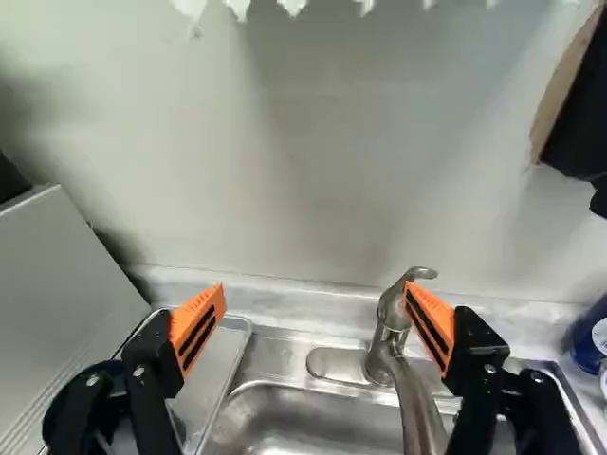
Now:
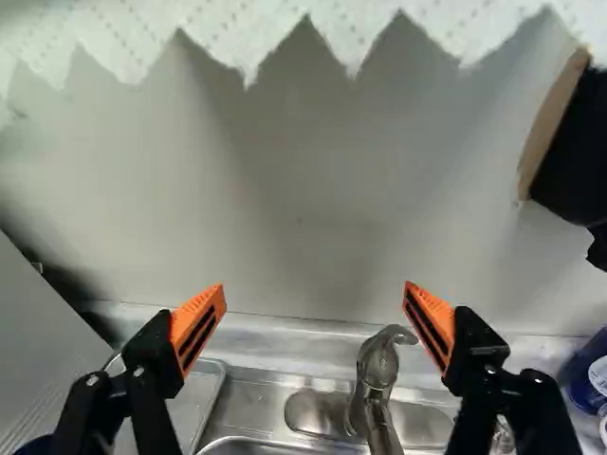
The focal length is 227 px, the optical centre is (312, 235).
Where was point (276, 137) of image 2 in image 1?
[313, 105]
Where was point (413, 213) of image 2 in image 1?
[433, 178]
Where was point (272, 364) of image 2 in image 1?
[295, 323]
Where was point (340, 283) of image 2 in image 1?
[360, 247]
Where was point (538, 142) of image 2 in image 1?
[548, 110]
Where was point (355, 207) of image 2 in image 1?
[379, 171]
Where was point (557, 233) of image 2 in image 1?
[564, 199]
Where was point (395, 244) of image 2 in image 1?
[414, 208]
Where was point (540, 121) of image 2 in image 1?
[550, 91]
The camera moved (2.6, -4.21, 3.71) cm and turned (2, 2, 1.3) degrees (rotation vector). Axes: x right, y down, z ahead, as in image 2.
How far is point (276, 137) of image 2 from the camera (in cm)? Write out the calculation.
Match in image 1: (313, 105)
Lens distortion: small
Corrected for the turn = (313, 105) rotated by (-2, -2, -1.3) degrees = (302, 115)
Shift in x = 302 - 276 = 26 px
Pixels from centre = 302 - 312 = -10 px
Depth = (focal length · move right - pixels from centre · move ahead) / shift = (227 · 2.6 - (-10) · 3.71) / 26 = (590.2 - (-37.1)) / 26 = 627.3 / 26 = 24.1 cm
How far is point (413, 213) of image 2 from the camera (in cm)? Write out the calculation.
Match in image 1: (433, 178)
Lens distortion: small
Corrected for the turn = (433, 178) rotated by (-2, -2, -1.3) degrees = (421, 185)
Shift in y = 185 - 213 = -28 px
Pixels from centre = 185 - 235 = -50 px
Depth = (focal length · move down - pixels from centre · move ahead) / shift = (227 · (-4.21) - (-50) · 3.71) / (-28) = (-955.67 - (-185.5)) / (-28) = -770.17 / (-28) = 27.5 cm
